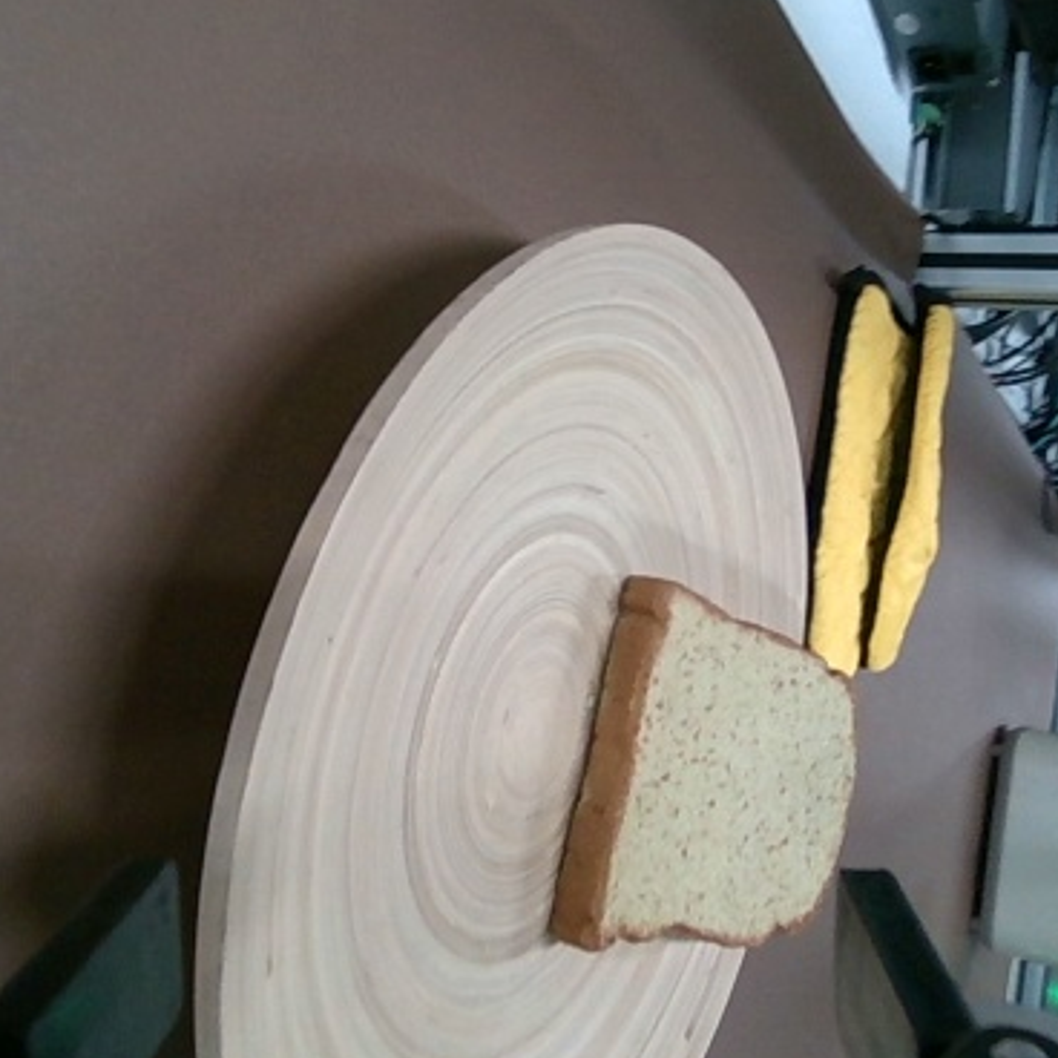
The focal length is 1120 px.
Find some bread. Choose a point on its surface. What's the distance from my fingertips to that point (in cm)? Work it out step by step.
Where the fingertips would meet: at (511, 888), depth ≈ 16.4 cm
Bread: at (708, 820), depth ≈ 38.3 cm
Ahead = object depth - fingertip depth = 38.3 - 16.4 = 21.9 cm
Right of the fingertips ≈ 5.4 cm
Down from the fingertips ≈ 6.0 cm
Distance = √(ahead² + right² + down²) = √(21.9² + 5.4² + 6.0²) = 23.3 cm
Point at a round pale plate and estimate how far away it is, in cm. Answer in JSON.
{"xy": [587, 426], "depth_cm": 33.2}
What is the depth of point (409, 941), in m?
0.287
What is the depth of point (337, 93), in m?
0.257
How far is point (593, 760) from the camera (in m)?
0.361
